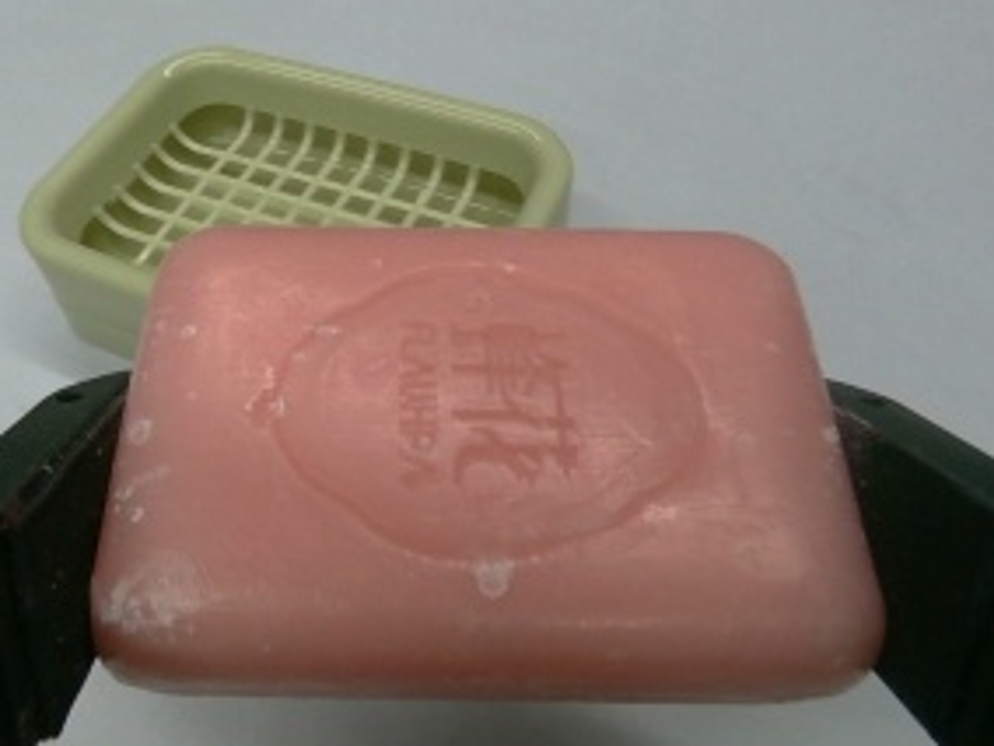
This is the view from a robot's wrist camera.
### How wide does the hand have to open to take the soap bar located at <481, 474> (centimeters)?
About 5.0 centimeters

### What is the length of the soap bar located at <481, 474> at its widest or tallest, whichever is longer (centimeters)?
About 7.4 centimeters

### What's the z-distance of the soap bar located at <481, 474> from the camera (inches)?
About 2.9 inches

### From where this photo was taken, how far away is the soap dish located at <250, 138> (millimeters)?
About 218 millimeters

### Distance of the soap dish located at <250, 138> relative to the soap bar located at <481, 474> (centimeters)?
About 17.2 centimeters

